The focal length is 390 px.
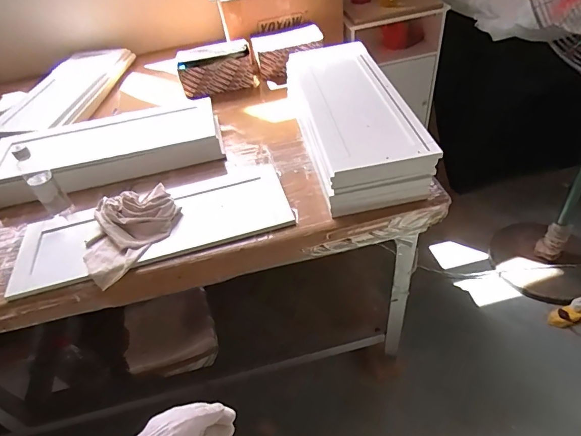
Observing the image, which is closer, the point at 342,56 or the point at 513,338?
the point at 342,56

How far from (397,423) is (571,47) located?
4.470 feet

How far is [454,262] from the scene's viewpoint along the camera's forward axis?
5.908 ft

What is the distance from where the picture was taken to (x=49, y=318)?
33.01 inches

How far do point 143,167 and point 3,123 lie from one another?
0.593 metres

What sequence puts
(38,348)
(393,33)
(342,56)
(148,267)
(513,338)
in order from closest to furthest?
(148,267)
(342,56)
(38,348)
(513,338)
(393,33)

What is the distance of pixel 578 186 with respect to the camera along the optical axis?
1.471 metres

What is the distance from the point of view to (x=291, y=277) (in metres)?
1.638

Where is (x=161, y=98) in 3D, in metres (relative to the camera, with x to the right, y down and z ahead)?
(-0.567, -0.524, 1.735)

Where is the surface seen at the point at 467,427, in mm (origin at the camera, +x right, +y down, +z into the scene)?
(599, 708, 1334)

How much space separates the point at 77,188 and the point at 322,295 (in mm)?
1020

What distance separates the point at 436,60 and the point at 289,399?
149.1 centimetres

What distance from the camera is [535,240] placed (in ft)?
5.881

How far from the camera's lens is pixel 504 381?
139.1cm

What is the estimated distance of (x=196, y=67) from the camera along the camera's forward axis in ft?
4.209

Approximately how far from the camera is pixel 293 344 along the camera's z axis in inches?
65.95

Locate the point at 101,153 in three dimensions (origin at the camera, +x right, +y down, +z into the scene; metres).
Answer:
(-0.545, -0.187, 1.138)

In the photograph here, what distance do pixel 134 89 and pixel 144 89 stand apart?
0.156 feet

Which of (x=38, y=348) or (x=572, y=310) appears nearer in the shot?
(x=38, y=348)

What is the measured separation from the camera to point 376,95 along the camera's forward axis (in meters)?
0.980

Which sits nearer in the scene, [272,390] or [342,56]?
[342,56]

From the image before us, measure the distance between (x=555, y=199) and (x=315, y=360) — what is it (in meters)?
1.309

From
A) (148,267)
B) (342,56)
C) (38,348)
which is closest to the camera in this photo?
(148,267)
